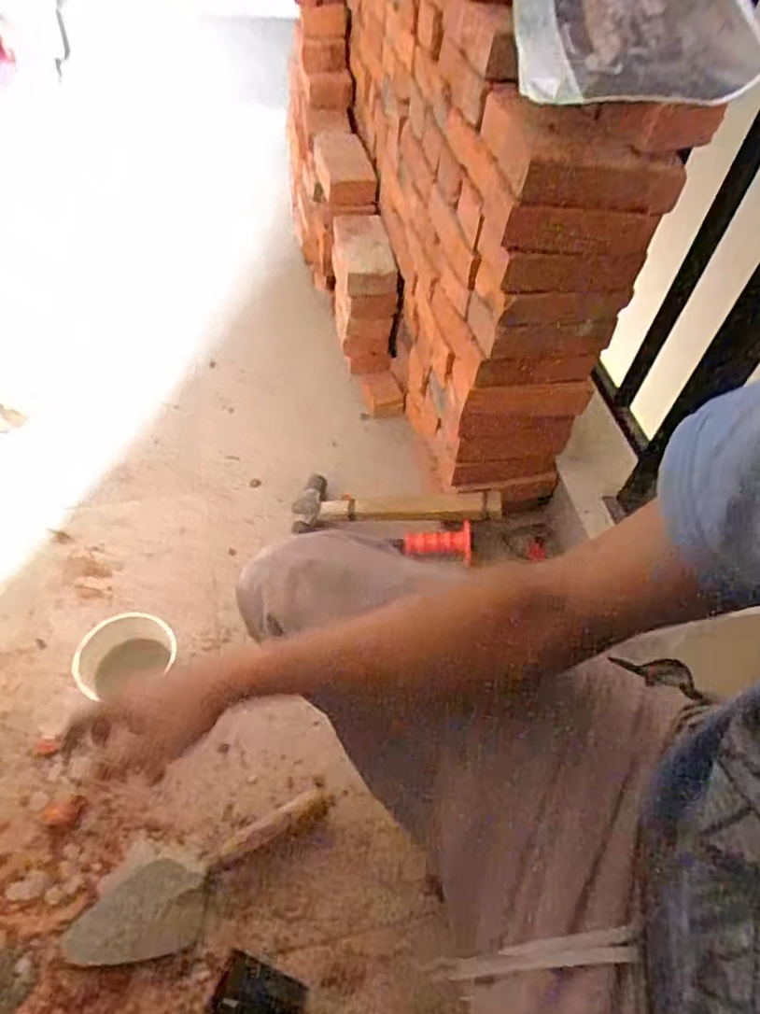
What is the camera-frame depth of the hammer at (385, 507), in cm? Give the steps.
Edges: (291, 505), (501, 494)
Physical size parallel to the image plane ≈ 29.5 cm
Apparent size = √((501 - 291)² + (505 - 494)²) = 210 px
Focal length ≈ 650 px
Depth = focal length × physical size / apparent size = 650 × 29.5 / 210 = 91.3 cm
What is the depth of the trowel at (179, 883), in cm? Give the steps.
Edges: (62, 958), (330, 795)
Physical size parallel to the image plane ≈ 32.2 cm
Apparent size = √((330 - 62)² + (958 - 795)²) = 314 px
Depth = focal length × physical size / apparent size = 650 × 32.2 / 314 = 66.7 cm
